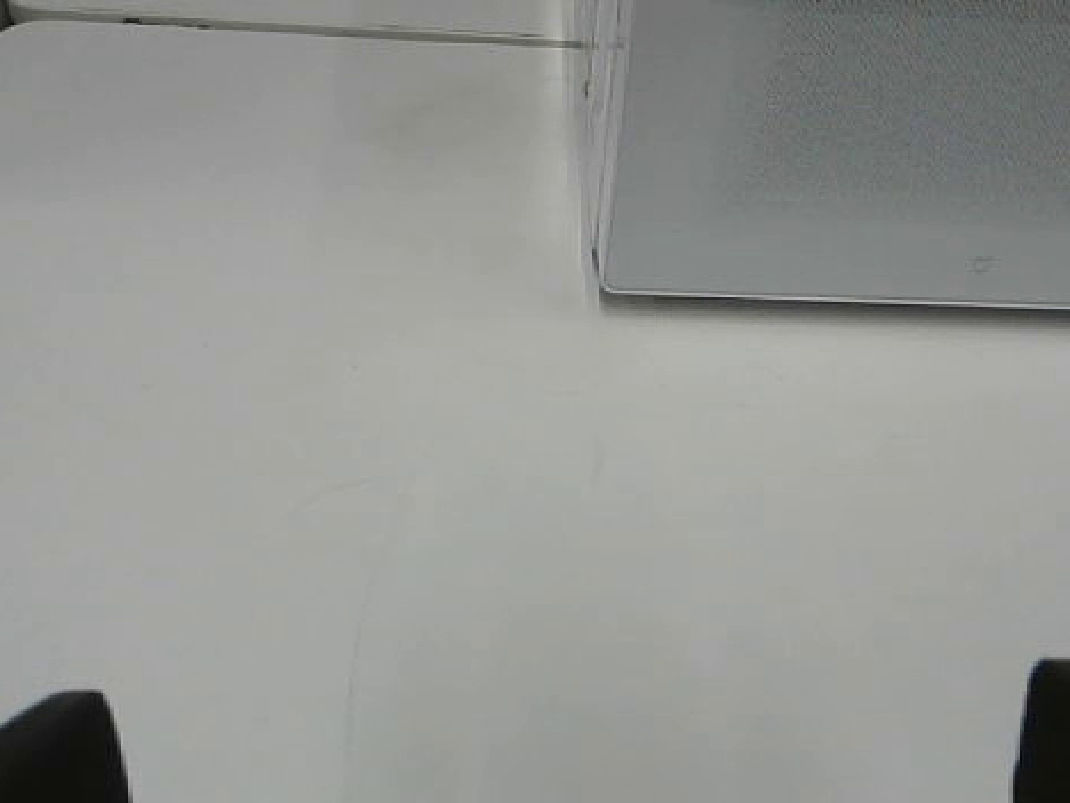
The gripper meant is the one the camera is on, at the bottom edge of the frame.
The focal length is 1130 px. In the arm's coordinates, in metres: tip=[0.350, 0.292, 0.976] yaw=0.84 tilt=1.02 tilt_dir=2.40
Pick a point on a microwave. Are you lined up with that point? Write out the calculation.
Microwave: at (945, 149)
Spot straight below the gripper: below the picture
Offset right in the picture: about 0.166 m
Offset up in the picture: about 0.365 m
Picture right, in the arm's axes = (cos(yaw), sin(yaw)) = (cos(0.84), sin(0.84)) = (0.667, 0.745)
Picture up, in the arm's axes = (-sin(yaw), cos(yaw)) = (-0.745, 0.667)
Move = offset right * picture right + offset up * picture up = 0.166 * (0.667, 0.745) + 0.365 * (-0.745, 0.667) = (-0.161, 0.367) m
New position = tip + move = (0.350, 0.292) + (-0.161, 0.367) = (0.189, 0.659) m
Length of the move = sqrt((-0.161)^2 + 0.367^2) = 0.401 m
Lined up (within 0.02 m)? 0.401 >= 0.02, so no
